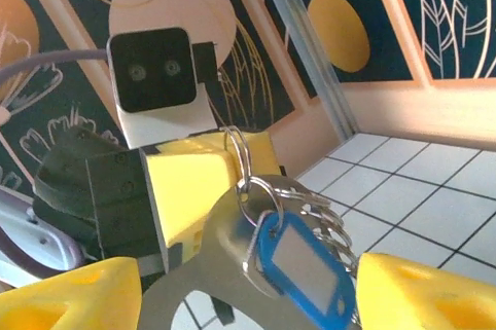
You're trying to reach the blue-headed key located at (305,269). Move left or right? right
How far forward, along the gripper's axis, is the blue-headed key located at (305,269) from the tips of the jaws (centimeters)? 1.5 cm
